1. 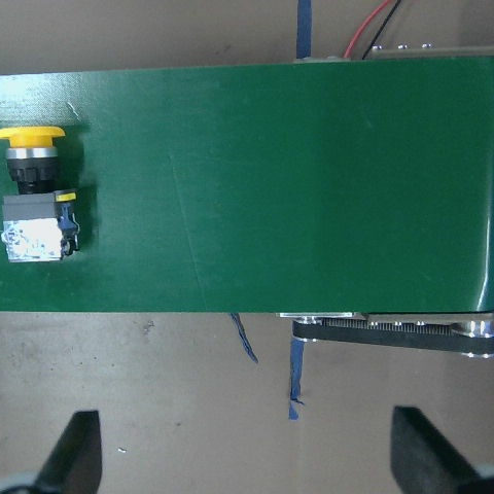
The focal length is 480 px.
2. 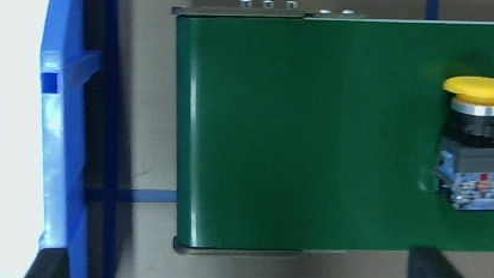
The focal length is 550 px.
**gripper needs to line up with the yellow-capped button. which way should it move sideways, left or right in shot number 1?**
left

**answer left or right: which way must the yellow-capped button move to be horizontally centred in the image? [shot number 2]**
left

